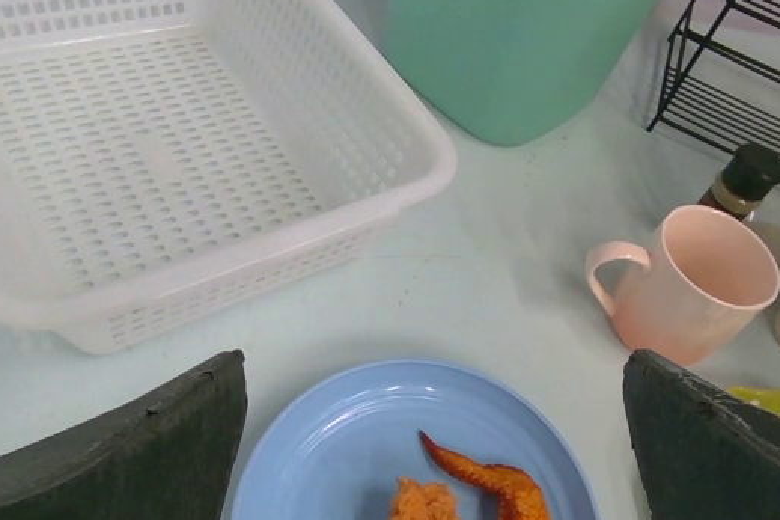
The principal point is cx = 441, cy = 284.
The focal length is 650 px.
### Measured from the camera, what are the coordinates of the small dark-lidded jar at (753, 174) along x right, y down, z forward? Please use cm.
(22.9, -8.1, 47.3)

